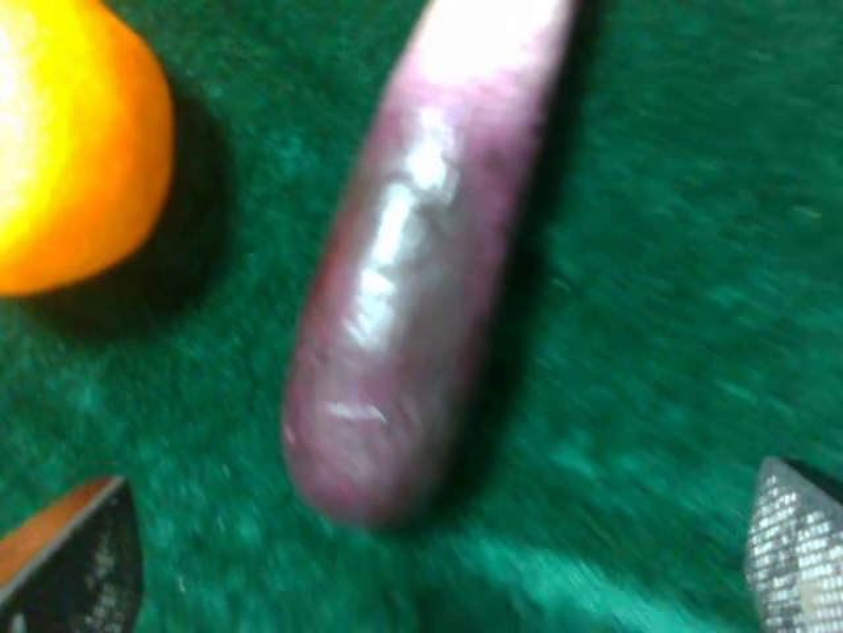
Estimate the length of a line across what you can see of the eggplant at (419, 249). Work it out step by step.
Real span ≈ 3.8 cm
Endpoints: (335, 226), (505, 273)
Apparent span = √((505 − 335)² + (273 − 226)²) = 176 px
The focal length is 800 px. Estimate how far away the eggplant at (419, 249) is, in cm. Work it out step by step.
Depth = focal length × real span ÷ apparent span = 800 × 3.8 ÷ 176 = 17.3 cm
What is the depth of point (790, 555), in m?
0.119
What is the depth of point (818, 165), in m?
0.187
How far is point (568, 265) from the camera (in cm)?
19.7
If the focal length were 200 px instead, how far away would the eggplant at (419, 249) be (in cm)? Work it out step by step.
Depth = focal length × real span ÷ apparent span = 200 × 3.8 ÷ 176 = 4.3 cm
